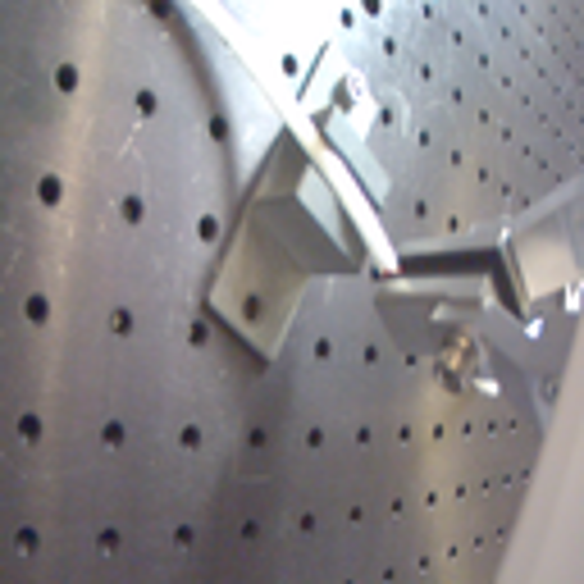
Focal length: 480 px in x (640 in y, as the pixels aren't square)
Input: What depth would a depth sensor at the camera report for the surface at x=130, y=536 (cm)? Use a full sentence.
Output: The camera sees the surface at x=130, y=536 at a depth of 13.3 cm.
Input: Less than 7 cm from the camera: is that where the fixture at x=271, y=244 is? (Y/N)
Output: N
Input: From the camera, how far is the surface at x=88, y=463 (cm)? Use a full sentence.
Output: The camera's distance to the surface at x=88, y=463 comes out to 12.6 cm.
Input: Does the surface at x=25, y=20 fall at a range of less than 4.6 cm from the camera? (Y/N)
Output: N
